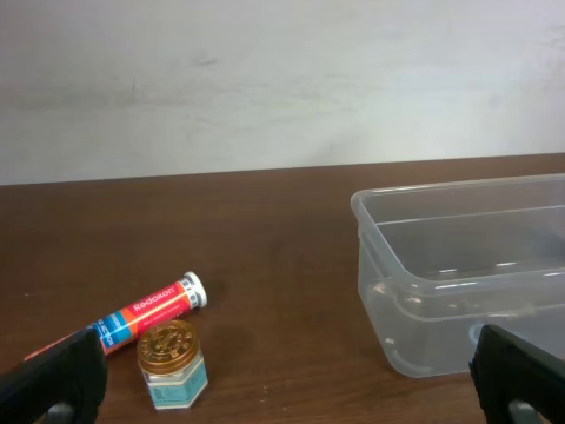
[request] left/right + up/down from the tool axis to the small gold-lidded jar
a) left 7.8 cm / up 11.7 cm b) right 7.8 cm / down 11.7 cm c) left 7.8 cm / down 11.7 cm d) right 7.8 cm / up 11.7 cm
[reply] c) left 7.8 cm / down 11.7 cm
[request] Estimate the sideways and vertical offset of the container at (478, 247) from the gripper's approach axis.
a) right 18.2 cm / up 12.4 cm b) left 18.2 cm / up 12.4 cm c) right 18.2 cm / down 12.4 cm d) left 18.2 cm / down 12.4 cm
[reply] c) right 18.2 cm / down 12.4 cm
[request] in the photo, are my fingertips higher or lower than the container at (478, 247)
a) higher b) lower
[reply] b) lower
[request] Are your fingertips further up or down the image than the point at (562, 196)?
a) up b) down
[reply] b) down
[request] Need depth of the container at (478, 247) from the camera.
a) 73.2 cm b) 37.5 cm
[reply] b) 37.5 cm
